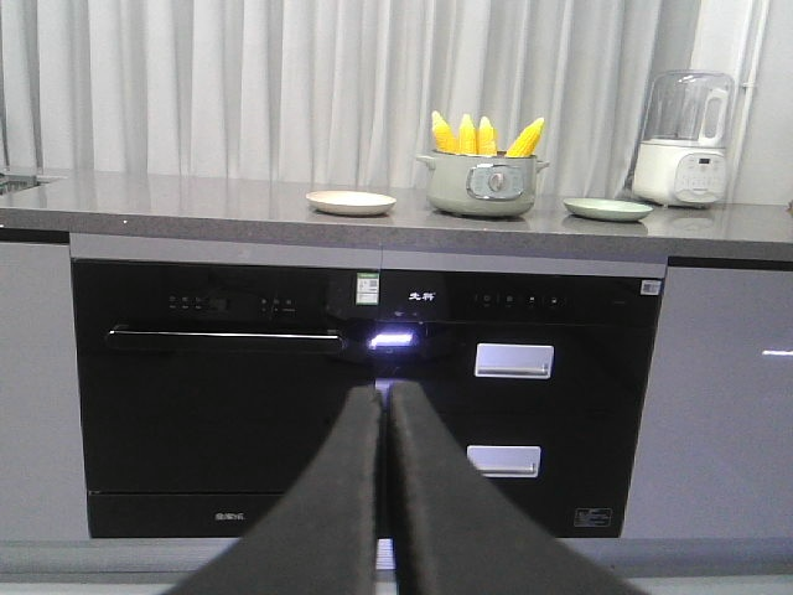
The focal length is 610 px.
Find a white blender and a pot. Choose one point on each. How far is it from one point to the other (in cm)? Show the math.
White blender: pixel (682, 164), depth ~ 162.2 cm
Pot: pixel (468, 185), depth ~ 127.5 cm
Offset in the image plane ~ 61.3 cm
Depth offset = 162.2 - 127.5 = 34.7 cm
Distance = sqrt(offset in the image plane**2 + depth offset**2) = sqrt(61.3**2 + 34.7**2) = 70.4 cm
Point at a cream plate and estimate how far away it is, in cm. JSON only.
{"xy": [632, 211], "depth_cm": 136.4}
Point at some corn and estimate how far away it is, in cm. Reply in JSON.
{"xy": [524, 145], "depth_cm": 136.1}
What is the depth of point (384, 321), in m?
1.239
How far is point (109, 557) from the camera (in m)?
1.326
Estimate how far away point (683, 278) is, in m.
1.262
